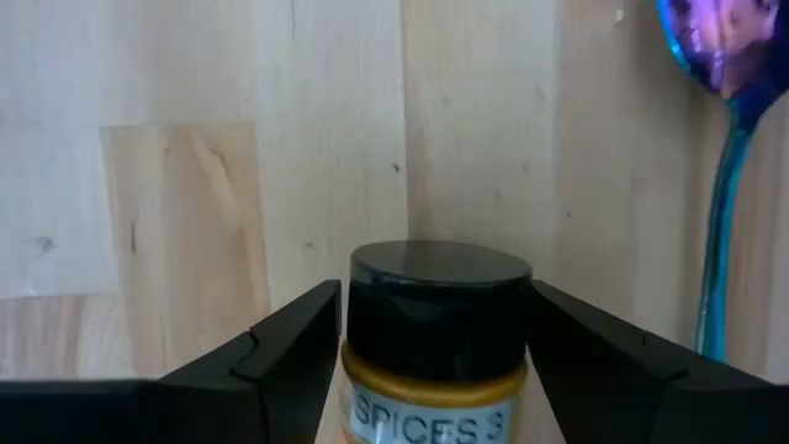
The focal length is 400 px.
Query: Straight-line distance, gripper fingertips to the spice jar @ (434,339)? (Unit: cm)
Result: 2.9
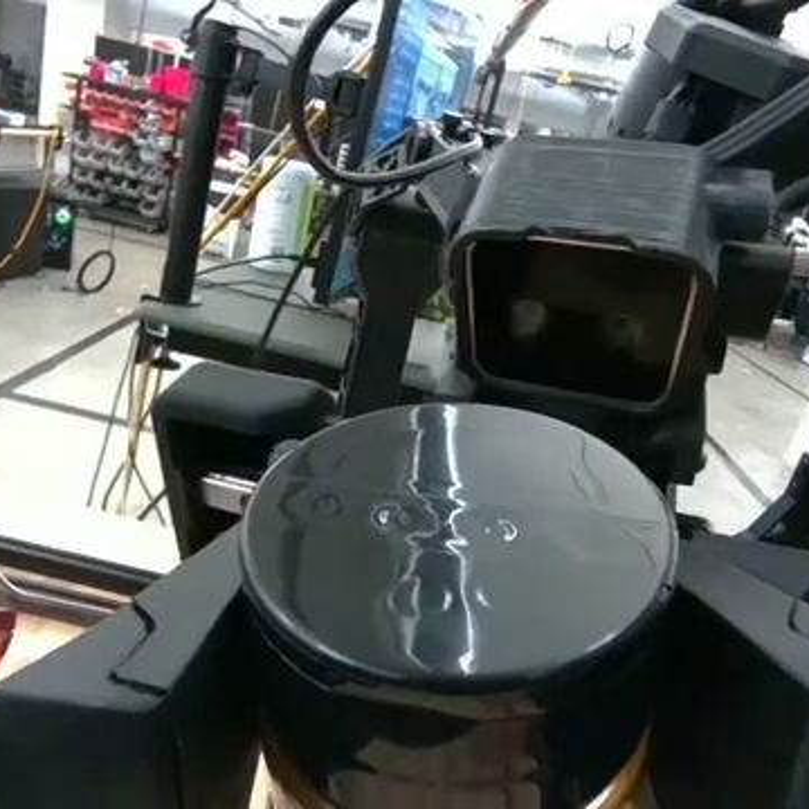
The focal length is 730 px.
Query: Straight-line distance, gripper fingertips to the black lid @ (423,529)? (Unit: cm)
Result: 3.4
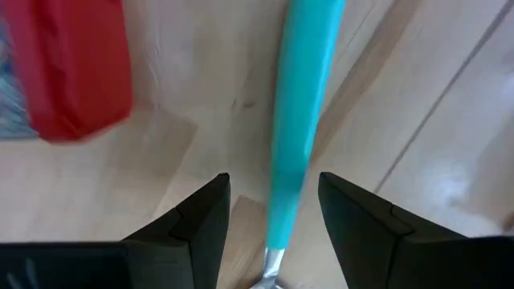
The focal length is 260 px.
Query: Straight-line distance, gripper fingertips to the teal utensil handle @ (301,120)? (Unit: cm)
Result: 2.9
